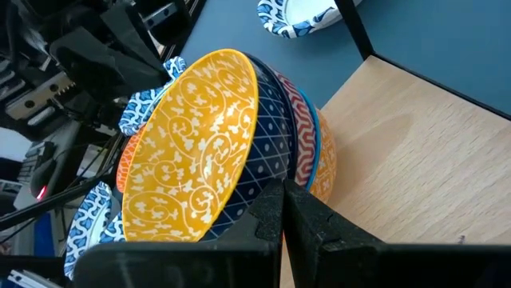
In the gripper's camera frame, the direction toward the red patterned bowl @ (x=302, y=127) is up.
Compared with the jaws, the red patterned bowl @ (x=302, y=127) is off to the right.
